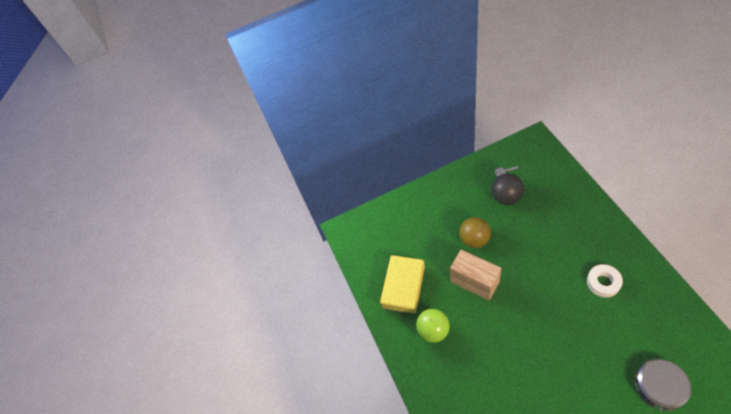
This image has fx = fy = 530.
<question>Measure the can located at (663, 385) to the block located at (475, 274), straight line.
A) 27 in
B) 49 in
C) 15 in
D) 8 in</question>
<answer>C)</answer>
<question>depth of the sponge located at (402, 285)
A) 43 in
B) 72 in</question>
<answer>A)</answer>
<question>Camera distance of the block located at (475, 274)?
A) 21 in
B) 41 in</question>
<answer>B)</answer>
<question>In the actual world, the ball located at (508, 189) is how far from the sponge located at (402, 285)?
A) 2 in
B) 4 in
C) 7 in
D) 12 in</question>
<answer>D)</answer>
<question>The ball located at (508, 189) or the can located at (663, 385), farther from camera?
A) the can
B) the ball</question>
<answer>B)</answer>
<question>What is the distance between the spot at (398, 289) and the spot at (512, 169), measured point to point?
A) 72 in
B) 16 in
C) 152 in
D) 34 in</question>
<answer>B)</answer>
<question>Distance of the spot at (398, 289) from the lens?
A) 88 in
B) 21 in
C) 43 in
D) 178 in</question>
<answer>C)</answer>
